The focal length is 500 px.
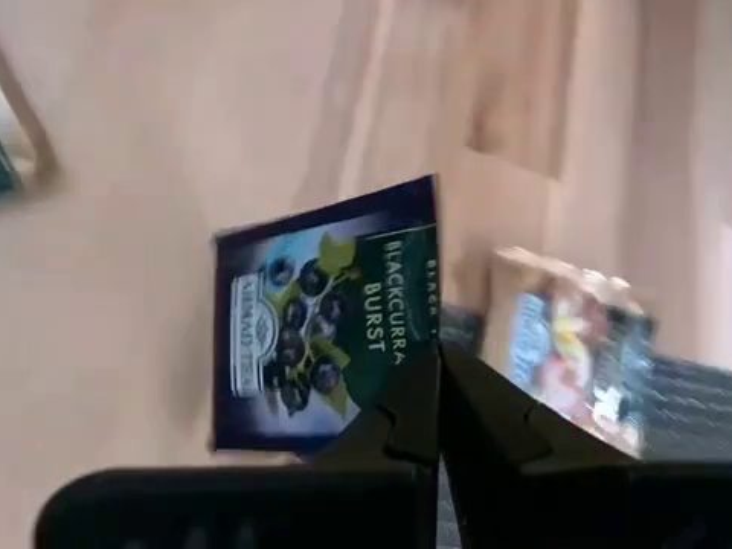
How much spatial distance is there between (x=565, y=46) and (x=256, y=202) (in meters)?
0.156

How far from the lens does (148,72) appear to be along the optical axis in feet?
0.549

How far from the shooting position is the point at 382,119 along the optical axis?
0.186 m

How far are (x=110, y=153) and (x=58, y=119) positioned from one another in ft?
0.058

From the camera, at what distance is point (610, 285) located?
0.198m

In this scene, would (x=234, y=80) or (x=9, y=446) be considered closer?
(x=9, y=446)

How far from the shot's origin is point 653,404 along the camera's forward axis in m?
0.194

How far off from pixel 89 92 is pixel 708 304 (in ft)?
0.842

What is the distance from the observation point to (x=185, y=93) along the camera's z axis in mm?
169

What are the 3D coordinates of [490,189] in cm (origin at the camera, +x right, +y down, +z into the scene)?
(4.9, -3.3, 19.3)

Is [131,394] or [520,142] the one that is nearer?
[131,394]

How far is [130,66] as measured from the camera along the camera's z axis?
166 millimetres

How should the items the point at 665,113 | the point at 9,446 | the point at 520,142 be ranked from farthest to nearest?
1. the point at 665,113
2. the point at 520,142
3. the point at 9,446

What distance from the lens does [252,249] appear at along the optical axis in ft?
0.484

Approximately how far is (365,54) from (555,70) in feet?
0.286

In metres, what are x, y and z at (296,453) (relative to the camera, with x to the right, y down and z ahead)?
(-0.017, 0.046, 0.127)

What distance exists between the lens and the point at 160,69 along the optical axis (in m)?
0.169

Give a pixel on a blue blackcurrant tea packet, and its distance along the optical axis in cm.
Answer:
(314, 330), 12.7 cm
